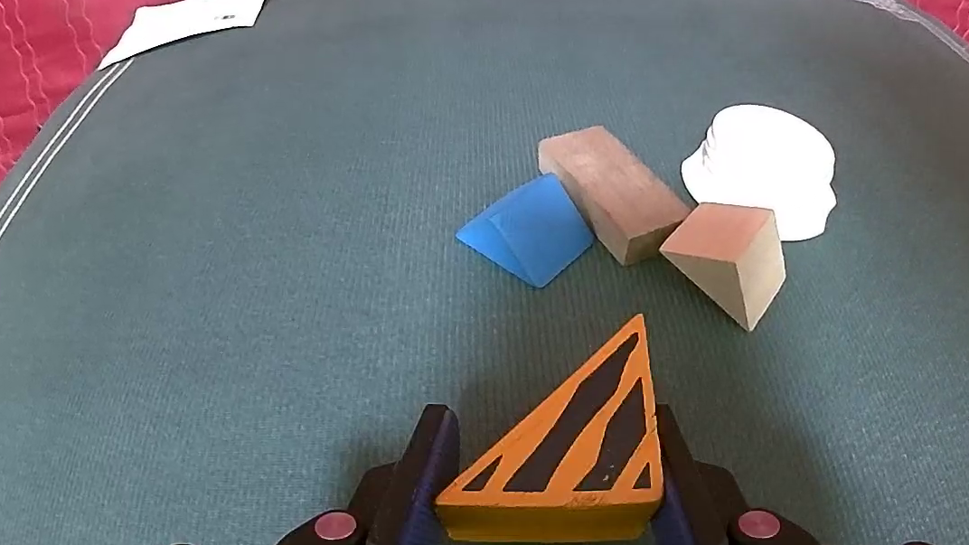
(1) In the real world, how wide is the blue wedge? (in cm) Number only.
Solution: 3.2
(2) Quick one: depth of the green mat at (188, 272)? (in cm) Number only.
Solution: 17.5
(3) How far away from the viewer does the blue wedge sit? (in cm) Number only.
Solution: 17.2
